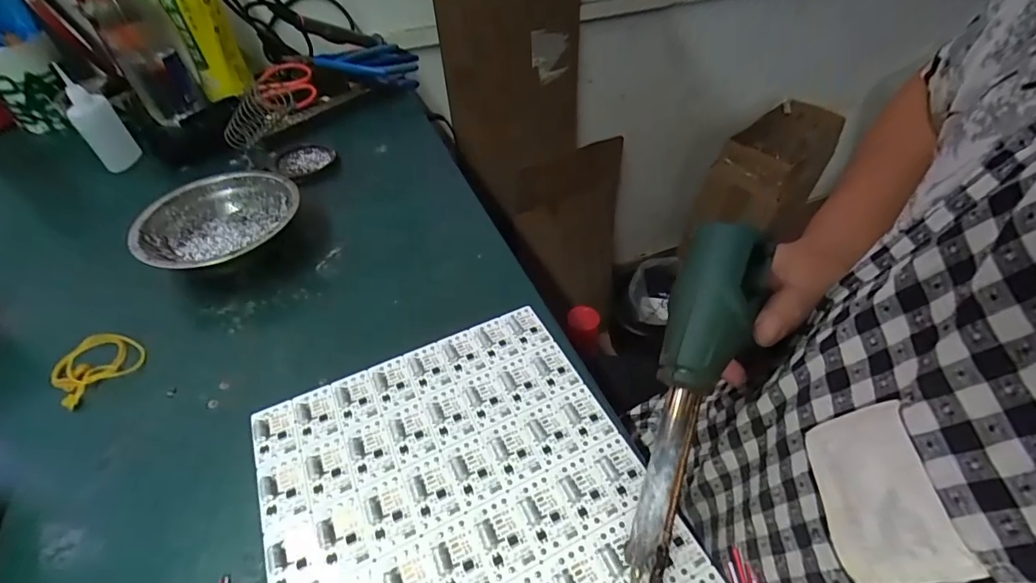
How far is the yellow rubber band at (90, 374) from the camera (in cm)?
32.5
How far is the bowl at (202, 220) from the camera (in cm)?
39.7
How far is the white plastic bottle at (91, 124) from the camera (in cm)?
46.9
